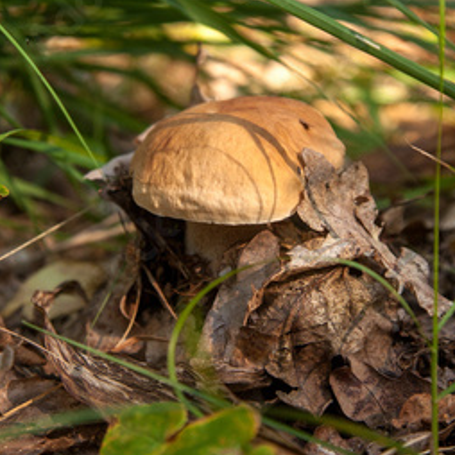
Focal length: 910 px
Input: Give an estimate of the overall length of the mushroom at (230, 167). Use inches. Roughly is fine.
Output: around 3 inches
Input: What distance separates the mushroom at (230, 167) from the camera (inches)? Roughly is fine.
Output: around 12 inches
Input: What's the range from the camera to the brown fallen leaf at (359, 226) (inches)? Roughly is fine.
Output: around 13 inches
